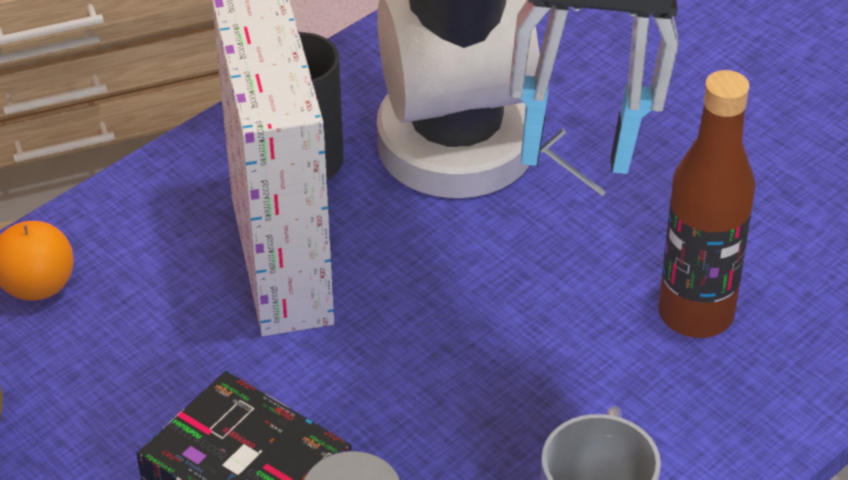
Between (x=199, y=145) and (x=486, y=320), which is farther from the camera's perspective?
(x=199, y=145)

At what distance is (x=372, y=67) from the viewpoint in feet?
5.748

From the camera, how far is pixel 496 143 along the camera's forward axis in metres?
1.629

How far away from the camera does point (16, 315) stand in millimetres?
1543

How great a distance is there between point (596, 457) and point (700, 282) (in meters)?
0.193

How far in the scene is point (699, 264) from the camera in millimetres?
1467

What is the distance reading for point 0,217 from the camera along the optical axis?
2.852 meters

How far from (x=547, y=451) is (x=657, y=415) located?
18.6 centimetres

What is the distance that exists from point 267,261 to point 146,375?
0.430ft

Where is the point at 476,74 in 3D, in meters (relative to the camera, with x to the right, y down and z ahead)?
(0.041, -0.131, 1.561)

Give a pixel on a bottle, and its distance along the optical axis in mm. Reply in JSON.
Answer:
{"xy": [709, 216], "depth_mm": 1431}

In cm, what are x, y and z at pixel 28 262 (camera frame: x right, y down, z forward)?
(-30.2, 1.7, 151.4)

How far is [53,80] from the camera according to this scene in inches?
107.39

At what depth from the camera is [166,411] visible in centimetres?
147.4

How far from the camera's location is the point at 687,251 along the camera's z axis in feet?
4.803

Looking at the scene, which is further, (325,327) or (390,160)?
(390,160)

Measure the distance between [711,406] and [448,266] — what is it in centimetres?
24.3
